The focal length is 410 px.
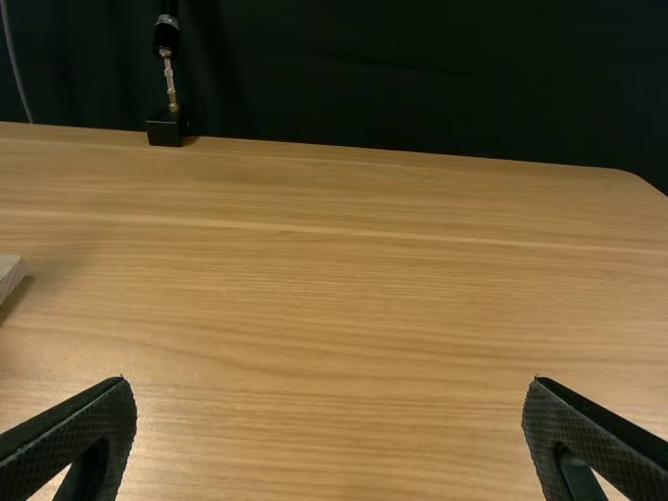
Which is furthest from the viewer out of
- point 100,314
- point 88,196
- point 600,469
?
point 88,196

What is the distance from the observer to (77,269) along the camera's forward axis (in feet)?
1.12

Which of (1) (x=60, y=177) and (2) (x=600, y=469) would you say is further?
(1) (x=60, y=177)

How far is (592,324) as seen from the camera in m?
0.33

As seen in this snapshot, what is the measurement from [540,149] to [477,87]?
162 millimetres

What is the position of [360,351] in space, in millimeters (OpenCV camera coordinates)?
(24, 72, 294)

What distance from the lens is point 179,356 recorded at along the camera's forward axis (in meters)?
0.28

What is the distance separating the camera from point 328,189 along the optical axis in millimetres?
492

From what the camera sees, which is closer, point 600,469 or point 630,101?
point 600,469

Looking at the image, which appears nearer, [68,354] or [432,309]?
[68,354]

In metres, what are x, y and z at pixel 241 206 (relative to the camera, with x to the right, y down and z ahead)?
(-0.094, -0.051, 0.446)

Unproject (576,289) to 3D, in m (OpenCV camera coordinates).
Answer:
(0.230, 0.034, 0.370)

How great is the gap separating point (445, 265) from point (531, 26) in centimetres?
45.6

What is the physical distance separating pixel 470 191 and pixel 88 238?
434 millimetres

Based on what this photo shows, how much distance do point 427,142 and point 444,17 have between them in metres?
0.19

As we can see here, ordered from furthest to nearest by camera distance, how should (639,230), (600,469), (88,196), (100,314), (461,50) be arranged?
(461,50)
(639,230)
(88,196)
(100,314)
(600,469)

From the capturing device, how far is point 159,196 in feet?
1.48

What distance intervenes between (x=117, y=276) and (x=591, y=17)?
719mm

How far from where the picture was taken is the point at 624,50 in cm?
61.0

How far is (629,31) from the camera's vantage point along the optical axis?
0.60 m

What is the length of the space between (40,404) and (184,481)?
0.11 meters

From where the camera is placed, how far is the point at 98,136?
57.3cm

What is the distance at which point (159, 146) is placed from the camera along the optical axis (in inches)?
21.96
